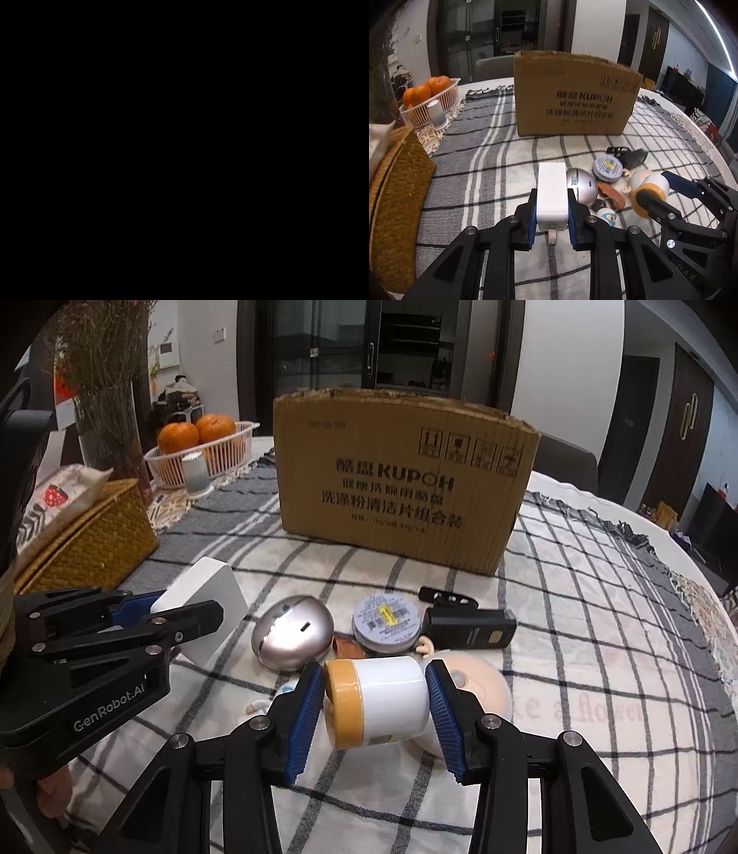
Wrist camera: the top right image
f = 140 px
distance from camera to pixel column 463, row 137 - 0.261 meters
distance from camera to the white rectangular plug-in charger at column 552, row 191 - 0.102 meters
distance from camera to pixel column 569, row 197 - 0.104 meters
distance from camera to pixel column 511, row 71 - 0.583 meters
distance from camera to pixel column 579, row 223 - 0.076 meters
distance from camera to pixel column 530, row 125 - 0.250 meters
